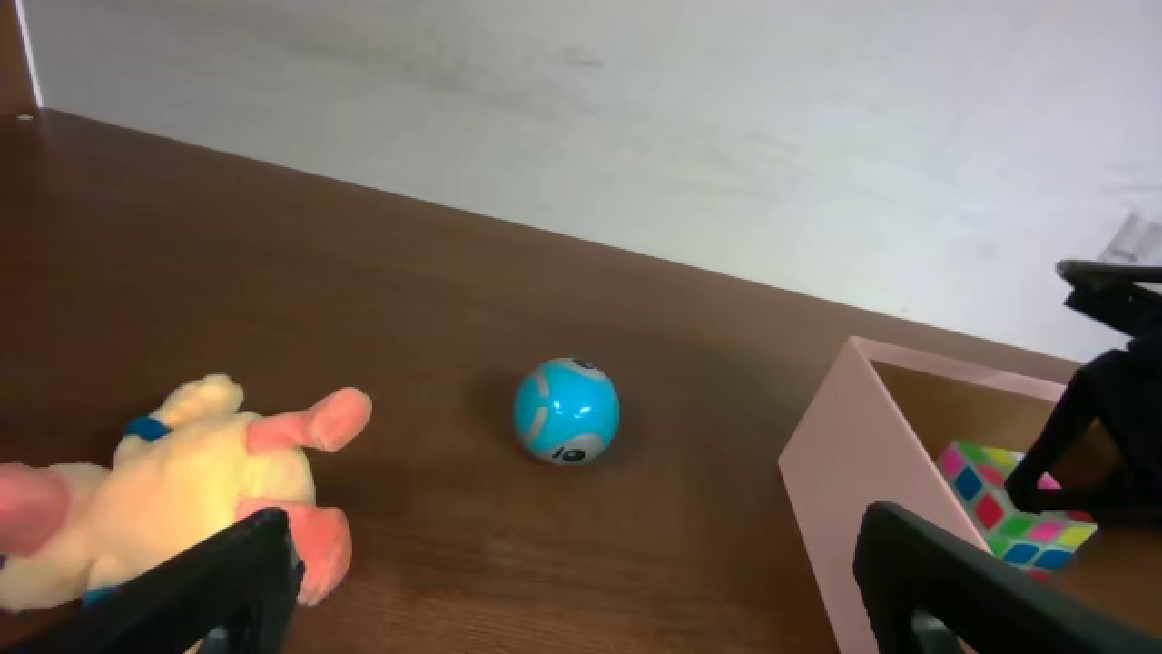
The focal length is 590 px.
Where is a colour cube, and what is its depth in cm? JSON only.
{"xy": [1035, 538], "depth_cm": 32.9}
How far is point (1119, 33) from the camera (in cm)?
50.6
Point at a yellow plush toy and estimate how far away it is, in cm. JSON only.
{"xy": [98, 520], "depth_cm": 21.7}
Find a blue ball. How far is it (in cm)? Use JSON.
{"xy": [567, 415], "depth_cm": 31.0}
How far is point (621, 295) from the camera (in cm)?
53.6
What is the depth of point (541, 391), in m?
0.315
